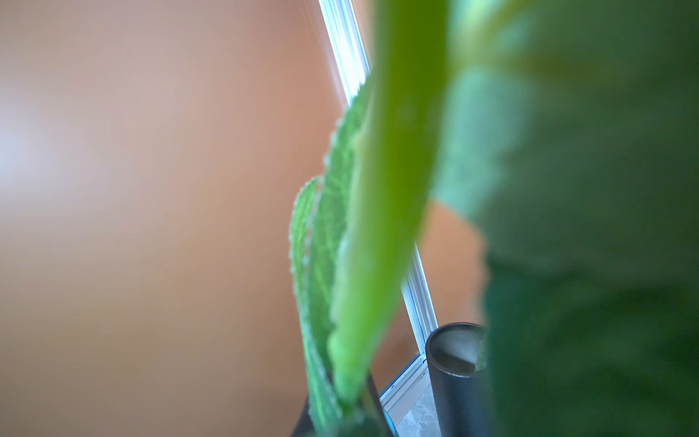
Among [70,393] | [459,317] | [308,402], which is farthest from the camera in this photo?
[459,317]

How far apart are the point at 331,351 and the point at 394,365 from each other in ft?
1.774

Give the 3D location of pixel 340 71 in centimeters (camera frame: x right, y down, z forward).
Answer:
(-0.2, -26.2, 48.7)

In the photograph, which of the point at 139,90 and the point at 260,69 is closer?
the point at 139,90

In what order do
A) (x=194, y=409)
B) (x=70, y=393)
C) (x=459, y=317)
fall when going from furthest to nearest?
(x=459, y=317) > (x=194, y=409) > (x=70, y=393)

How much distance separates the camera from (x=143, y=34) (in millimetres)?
328

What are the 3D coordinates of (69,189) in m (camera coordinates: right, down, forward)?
(-0.323, -0.026, 0.291)

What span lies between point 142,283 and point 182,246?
0.202 feet

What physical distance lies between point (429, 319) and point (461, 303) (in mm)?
100

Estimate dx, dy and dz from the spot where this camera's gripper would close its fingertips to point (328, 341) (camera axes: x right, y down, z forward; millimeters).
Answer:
(-5, -9, -11)

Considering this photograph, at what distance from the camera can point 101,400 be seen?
0.300m

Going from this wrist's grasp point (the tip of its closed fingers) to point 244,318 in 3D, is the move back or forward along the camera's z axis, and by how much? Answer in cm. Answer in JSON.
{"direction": "forward", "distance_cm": 29.2}

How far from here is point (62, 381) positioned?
284 mm

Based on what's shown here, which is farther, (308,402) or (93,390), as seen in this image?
(93,390)

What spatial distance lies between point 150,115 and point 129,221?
0.443 ft

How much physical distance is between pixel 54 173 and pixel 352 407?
16.22 inches

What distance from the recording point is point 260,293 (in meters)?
0.400

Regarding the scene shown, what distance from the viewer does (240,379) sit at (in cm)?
38.0

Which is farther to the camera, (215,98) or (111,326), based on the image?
(215,98)

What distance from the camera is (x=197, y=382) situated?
351mm

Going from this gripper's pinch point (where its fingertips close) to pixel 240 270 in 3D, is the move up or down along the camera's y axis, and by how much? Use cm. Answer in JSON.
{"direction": "down", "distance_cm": 3.3}

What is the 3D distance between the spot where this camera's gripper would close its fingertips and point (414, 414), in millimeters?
432

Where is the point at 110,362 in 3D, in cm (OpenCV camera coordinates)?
(-28.8, 17.4, 30.5)

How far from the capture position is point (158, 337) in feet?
1.085

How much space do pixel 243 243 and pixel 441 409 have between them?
1.062ft

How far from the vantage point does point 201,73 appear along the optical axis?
363mm

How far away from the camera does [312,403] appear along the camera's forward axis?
0.065 metres
